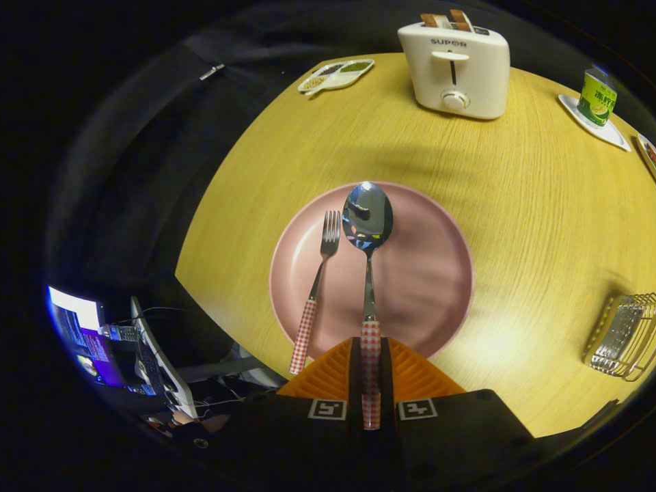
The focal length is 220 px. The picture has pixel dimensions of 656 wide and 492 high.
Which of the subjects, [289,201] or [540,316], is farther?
[289,201]

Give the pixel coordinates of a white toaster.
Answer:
(456, 72)

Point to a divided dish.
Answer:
(336, 74)

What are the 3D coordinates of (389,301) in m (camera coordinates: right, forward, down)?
(0.057, 0.202, 0.061)

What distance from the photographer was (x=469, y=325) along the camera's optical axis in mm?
163

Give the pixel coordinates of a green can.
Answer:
[596, 100]

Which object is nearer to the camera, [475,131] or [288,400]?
[288,400]

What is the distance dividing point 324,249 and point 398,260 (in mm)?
80

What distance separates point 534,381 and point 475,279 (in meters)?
0.15

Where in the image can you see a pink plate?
(430, 287)

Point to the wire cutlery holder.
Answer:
(631,334)

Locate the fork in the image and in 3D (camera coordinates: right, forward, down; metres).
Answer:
(315, 293), at (-0.014, 0.229, 0.056)

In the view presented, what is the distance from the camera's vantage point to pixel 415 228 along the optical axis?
0.20 metres

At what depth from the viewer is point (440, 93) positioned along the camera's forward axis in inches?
7.21

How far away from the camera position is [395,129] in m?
0.26

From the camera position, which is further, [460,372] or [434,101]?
[434,101]

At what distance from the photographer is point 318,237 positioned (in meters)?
0.25

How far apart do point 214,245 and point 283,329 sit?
23.7cm

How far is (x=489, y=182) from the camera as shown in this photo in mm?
182

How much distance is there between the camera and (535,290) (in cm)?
13.7

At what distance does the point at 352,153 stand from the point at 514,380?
0.37m

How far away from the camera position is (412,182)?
0.23 metres

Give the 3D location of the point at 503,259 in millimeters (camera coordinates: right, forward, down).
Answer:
(161, 161, 13)
